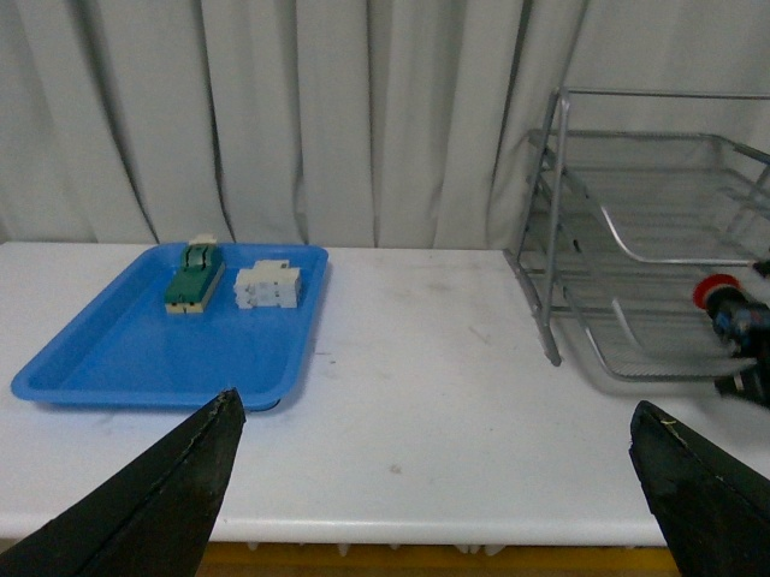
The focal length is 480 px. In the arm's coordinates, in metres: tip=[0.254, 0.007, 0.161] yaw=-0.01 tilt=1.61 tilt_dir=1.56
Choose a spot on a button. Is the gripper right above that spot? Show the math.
Button: at (705, 289)
Where the gripper would land: below the image
Error right in the image ≈ 0.293 m
Error up in the image ≈ 0.315 m
Image right, in the arm's axes = (cos(yaw), sin(yaw)) = (cos(-0.01), sin(-0.01)) = (1.000, -0.010)
Image up, in the arm's axes = (-sin(yaw), cos(yaw)) = (0.010, 1.000)
Move = error right * image right + error up * image up = 0.293 * (1.000, -0.010) + 0.315 * (0.010, 1.000) = (0.296, 0.312) m
New position = tip + move = (0.254, 0.007) + (0.296, 0.312) = (0.550, 0.319) m
Distance to move = sqrt(0.296^2 + 0.312^2) = 0.430 m
Lined up (within 0.02 m)? 0.430 >= 0.02, so no
